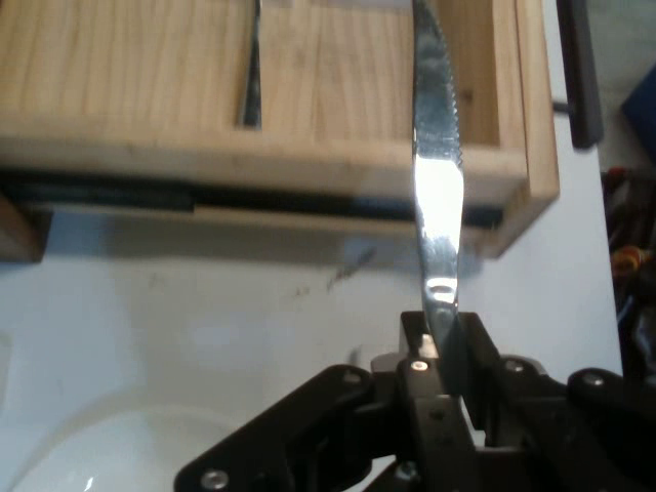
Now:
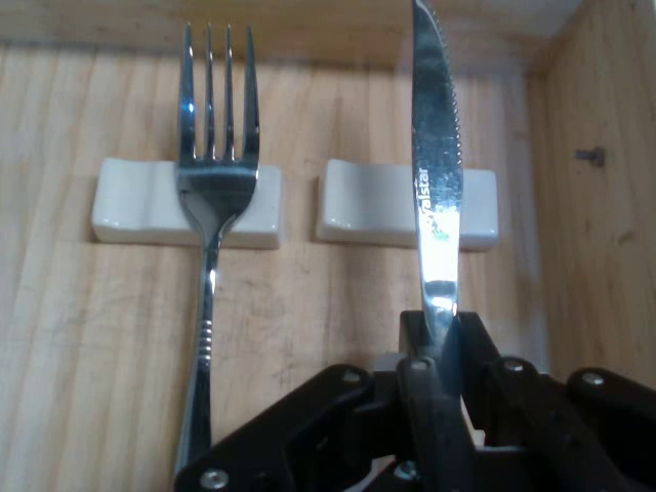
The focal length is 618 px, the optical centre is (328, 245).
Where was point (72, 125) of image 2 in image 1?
out of view
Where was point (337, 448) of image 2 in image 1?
on the gripper
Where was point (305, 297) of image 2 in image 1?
[308, 29]
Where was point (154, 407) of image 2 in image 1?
[227, 69]
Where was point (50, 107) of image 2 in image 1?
out of view
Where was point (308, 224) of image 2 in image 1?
out of view
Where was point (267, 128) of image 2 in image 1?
out of view
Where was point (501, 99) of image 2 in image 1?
out of view
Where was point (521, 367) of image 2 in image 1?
on the gripper
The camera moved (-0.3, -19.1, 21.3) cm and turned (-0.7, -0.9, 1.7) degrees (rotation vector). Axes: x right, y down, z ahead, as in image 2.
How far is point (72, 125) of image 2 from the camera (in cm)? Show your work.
Match in image 1: out of view, so can't triangulate
Depth by eye ≈ 27.5 cm
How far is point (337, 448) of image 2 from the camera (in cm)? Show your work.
Match in image 1: it moves with the camera, so can't triangulate
Depth by eye ≈ 13.0 cm
